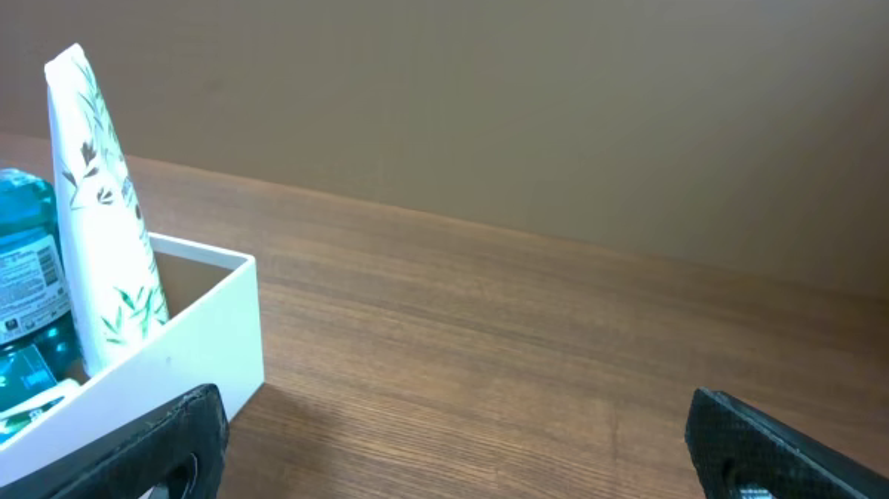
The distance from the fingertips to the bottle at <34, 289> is 33 centimeters.
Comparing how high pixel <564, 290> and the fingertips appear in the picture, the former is higher.
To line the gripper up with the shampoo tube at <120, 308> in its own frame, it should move 19 centimeters to the left and 8 centimeters down.
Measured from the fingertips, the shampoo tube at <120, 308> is 26 centimeters away.
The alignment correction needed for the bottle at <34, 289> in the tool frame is 27 centimeters to the left and 8 centimeters down.
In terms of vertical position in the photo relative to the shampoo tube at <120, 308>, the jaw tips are further down.
